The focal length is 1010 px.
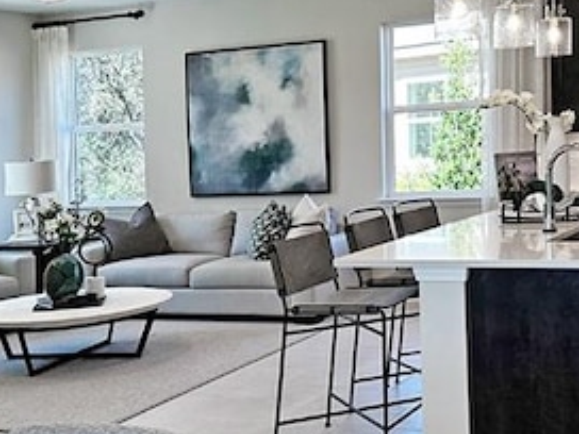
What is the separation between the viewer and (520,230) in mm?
4501

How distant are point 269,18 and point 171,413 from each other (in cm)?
470

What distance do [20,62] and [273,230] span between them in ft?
11.0

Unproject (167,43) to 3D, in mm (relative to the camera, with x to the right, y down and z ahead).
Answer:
(-1089, -1559, 9366)

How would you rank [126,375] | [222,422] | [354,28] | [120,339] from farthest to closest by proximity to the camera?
[354,28], [120,339], [126,375], [222,422]

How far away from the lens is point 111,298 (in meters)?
6.59

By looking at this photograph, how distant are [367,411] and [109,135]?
570 centimetres

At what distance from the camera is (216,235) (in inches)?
342

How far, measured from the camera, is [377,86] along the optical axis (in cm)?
833

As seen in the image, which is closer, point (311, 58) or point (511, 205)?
point (511, 205)

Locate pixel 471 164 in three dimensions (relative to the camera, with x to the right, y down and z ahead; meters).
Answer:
(1.47, -0.42, 8.06)

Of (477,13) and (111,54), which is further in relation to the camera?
(111,54)

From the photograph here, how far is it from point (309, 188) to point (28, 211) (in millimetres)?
2625

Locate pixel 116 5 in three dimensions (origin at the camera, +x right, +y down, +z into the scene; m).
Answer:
(-1.56, -1.92, 9.51)

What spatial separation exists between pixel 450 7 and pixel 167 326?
13.9 ft

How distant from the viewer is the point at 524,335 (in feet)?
11.0

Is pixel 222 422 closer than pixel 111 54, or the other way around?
pixel 222 422

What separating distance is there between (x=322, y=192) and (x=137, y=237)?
62.8 inches

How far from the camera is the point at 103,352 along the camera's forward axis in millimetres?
6648

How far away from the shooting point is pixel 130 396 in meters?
5.36

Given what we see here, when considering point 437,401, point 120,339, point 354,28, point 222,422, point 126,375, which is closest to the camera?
point 437,401

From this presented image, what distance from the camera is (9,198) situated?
31.7ft

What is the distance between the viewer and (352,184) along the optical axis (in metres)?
8.50
